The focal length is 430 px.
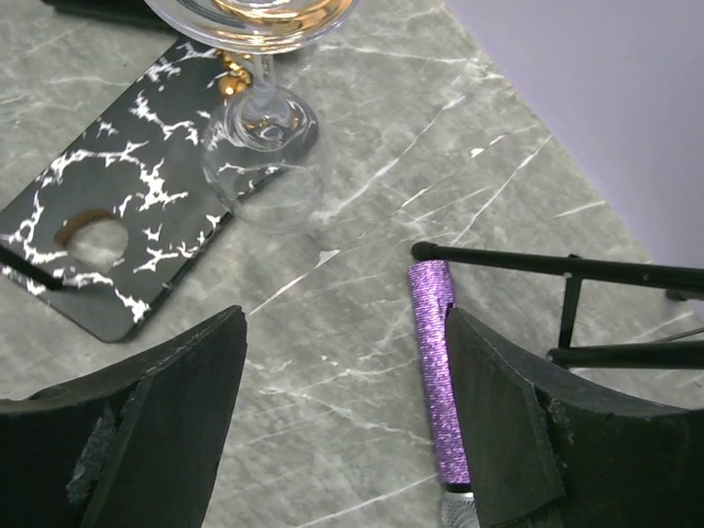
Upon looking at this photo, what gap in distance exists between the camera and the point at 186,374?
0.098 meters

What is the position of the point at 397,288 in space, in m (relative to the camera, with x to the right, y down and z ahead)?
(0.035, 0.025, 0.406)

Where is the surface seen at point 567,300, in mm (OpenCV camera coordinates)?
(158, 30, 330)

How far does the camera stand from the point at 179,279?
14.48 inches

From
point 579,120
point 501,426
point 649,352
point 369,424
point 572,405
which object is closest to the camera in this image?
point 572,405

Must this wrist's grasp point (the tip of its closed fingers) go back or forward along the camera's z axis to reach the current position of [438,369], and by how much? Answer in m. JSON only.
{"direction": "forward", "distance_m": 0.219}

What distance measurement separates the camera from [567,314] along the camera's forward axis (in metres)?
0.346

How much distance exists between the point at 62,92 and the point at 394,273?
1.128ft

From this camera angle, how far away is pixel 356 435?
0.371 metres

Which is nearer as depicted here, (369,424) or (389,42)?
(369,424)

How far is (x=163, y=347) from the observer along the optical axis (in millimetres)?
103

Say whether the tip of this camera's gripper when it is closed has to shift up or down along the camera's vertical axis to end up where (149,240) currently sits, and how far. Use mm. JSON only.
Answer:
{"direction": "up", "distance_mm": 36}

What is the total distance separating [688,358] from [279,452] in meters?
0.303

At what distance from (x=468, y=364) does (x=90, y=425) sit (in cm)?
8.6

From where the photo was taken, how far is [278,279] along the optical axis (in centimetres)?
38.7

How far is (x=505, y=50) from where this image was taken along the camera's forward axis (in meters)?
0.471

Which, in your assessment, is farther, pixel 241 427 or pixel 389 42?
pixel 389 42

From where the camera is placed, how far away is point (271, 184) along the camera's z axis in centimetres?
40.5

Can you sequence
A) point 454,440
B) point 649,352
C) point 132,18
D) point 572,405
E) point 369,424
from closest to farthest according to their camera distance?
1. point 572,405
2. point 649,352
3. point 454,440
4. point 369,424
5. point 132,18

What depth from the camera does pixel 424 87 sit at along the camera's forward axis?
1.507 ft

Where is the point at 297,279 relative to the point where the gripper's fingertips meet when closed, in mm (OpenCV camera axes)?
(-51, -2, 241)

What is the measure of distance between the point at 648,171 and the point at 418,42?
0.271 m

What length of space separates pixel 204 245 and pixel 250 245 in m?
0.039

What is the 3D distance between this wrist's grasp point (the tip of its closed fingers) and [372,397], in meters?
0.252

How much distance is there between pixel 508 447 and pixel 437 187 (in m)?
0.373

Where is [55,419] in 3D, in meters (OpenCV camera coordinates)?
(-0.041, 0.021, 0.057)

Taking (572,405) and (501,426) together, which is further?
(501,426)
